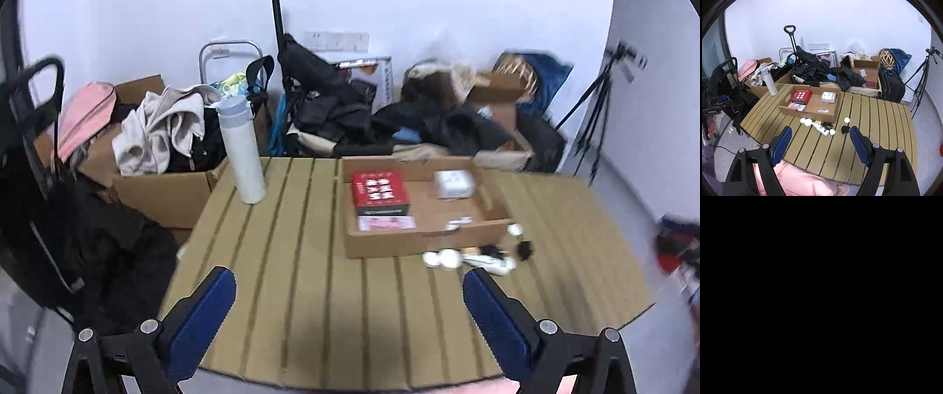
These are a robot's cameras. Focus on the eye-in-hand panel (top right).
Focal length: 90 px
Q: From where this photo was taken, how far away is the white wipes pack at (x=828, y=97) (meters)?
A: Roughly 0.527 m from the viewpoint.
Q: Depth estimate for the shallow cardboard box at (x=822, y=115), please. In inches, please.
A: Its depth is about 16.6 in.
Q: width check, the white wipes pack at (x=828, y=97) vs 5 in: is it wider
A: Nope.
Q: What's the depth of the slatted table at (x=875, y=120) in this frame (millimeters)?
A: It's 435 mm away.
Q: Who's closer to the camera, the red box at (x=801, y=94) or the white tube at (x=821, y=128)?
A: Pretty sure it's the white tube.
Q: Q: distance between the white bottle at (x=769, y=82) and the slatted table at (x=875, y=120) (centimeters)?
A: Around 72.7 cm, point to point.
